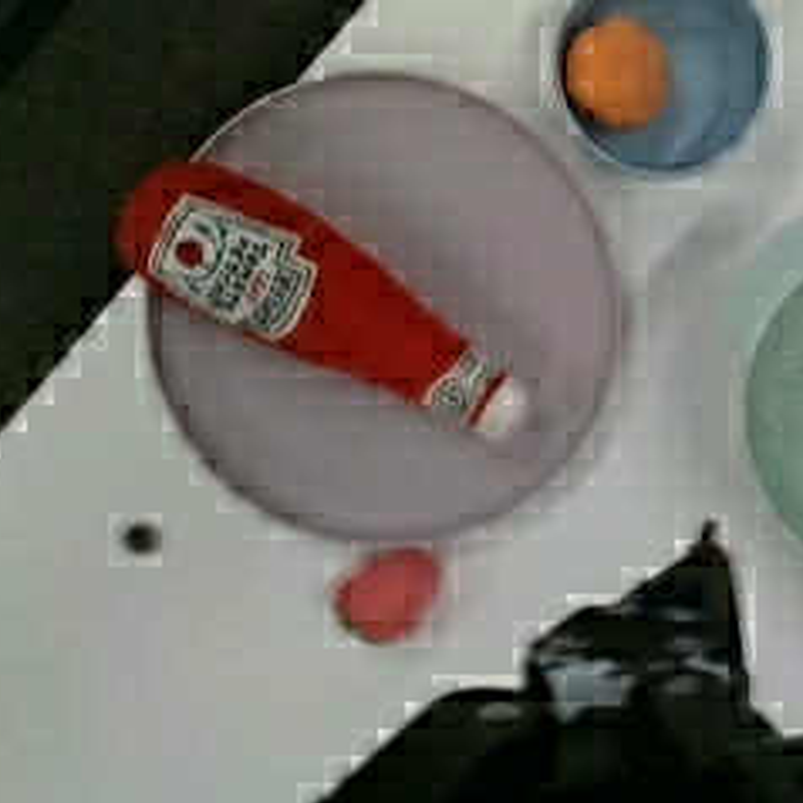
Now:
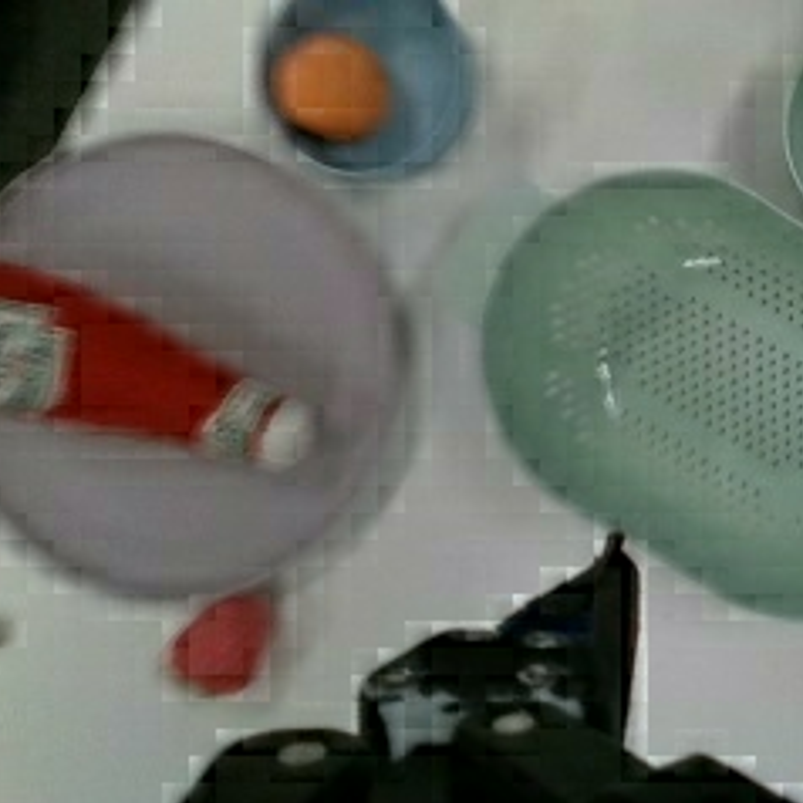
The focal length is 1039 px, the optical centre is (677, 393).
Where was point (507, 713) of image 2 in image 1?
on the gripper
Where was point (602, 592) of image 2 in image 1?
on the gripper
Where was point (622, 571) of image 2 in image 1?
on the gripper
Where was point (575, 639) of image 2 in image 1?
on the gripper
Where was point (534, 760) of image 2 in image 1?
on the gripper
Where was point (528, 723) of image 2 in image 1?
on the gripper
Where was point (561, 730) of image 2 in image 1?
on the gripper
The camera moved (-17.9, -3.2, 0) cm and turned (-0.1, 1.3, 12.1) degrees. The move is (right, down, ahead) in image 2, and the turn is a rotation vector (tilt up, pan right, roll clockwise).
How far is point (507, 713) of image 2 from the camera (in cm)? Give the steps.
In image 1: it moves with the camera, so can't triangulate
Depth ≈ 10.3 cm
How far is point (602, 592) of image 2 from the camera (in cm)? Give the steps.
In image 1: it moves with the camera, so can't triangulate
Depth ≈ 13.7 cm
